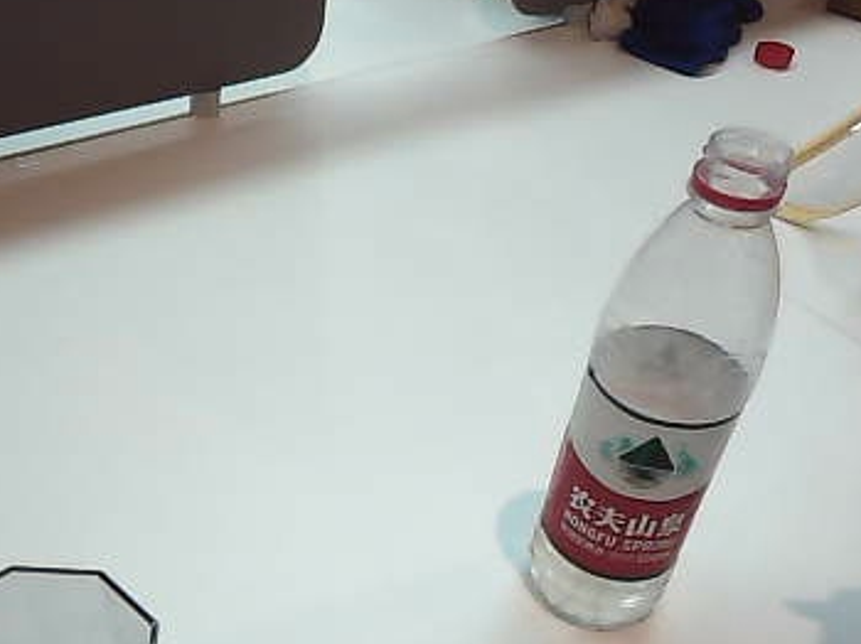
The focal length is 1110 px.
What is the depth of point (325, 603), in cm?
51.8
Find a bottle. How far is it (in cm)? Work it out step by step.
Pixel: (685, 328)
Opposite edges: (591, 352), (743, 402)
Span in pixels = √((743 − 591)² + (402 − 352)²) = 160 px
Real span ≈ 5.9 cm
Depth = focal length × real span / span in pixels = 1110 × 5.9 / 160 = 40.9 cm
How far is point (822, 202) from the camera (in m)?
0.826
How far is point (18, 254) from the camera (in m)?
0.712
